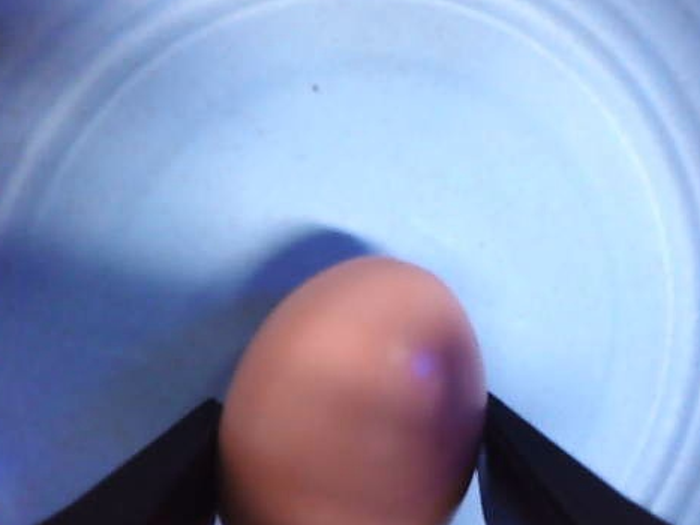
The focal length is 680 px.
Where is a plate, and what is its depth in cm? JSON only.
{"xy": [150, 104], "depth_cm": 14.4}
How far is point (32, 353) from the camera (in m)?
0.136
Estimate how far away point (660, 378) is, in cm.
16.4
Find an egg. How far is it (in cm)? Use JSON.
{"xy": [350, 426], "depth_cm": 9.8}
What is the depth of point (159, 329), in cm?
14.2
